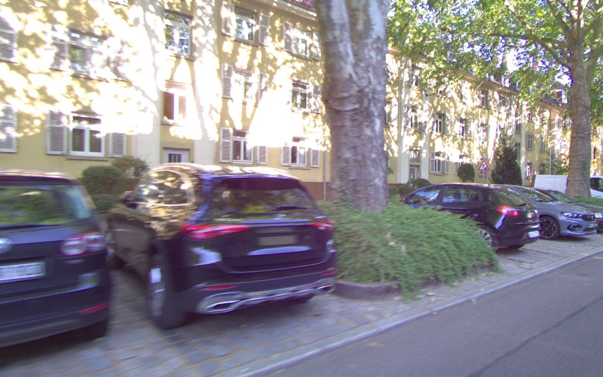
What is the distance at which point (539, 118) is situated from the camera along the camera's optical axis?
41712 mm

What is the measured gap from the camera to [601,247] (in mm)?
9425

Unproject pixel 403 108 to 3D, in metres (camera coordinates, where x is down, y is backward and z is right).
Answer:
(-5.26, -26.79, 6.91)

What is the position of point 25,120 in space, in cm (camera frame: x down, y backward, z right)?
(-227, -1414, -951)

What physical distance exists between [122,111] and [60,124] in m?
2.18

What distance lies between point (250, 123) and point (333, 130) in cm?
1314

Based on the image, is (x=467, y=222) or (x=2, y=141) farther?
(x=2, y=141)

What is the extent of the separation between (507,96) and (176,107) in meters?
30.9

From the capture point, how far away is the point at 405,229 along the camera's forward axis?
5.81 metres

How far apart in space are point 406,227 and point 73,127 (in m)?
14.2

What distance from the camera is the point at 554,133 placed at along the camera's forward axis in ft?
144

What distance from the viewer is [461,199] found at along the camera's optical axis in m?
9.20

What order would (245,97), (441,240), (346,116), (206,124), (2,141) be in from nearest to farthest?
(441,240), (346,116), (2,141), (206,124), (245,97)

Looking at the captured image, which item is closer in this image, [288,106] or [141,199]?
[141,199]

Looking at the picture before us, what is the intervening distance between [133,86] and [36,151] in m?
4.18

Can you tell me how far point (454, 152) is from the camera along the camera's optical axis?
31.4 metres

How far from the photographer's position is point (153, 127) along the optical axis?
1667 cm

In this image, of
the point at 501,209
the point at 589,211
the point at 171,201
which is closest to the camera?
the point at 171,201

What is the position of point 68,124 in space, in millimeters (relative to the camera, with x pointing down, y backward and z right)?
(-2273, -14922, -8526)

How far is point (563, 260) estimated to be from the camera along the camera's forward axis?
7865mm

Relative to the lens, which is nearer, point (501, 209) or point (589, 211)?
point (501, 209)

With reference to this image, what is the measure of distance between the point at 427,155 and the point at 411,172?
1979 millimetres

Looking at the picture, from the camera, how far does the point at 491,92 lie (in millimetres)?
34918
